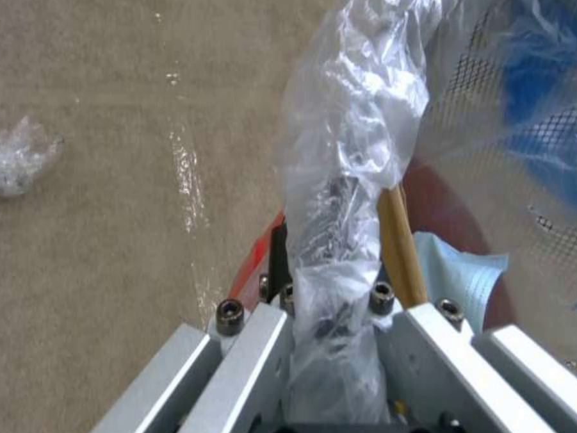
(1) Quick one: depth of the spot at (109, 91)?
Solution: 0.536 m.
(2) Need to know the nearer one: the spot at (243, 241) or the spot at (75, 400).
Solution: The spot at (75, 400) is the nearer one.
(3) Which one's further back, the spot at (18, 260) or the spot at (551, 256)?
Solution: My answer is the spot at (18, 260).
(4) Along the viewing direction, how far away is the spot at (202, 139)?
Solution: The camera is 0.581 m from the spot at (202, 139).
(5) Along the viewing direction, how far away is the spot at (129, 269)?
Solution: The spot at (129, 269) sits about 0.451 m away.
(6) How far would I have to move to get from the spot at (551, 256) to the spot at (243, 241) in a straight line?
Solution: Around 0.429 m.
